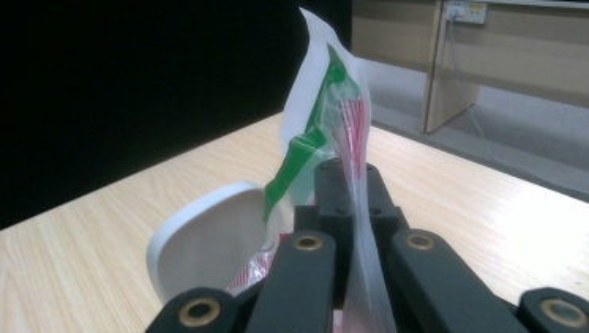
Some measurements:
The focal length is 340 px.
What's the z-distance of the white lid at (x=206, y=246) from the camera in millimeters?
I'd estimate 174 mm.
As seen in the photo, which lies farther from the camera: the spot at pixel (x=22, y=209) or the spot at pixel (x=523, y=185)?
The spot at pixel (x=22, y=209), I'd say.
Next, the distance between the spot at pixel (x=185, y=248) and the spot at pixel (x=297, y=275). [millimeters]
I get 117 mm.
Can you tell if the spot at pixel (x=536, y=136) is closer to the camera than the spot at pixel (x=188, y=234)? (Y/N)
N.
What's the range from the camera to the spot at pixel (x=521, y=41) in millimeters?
1329 mm, roughly.
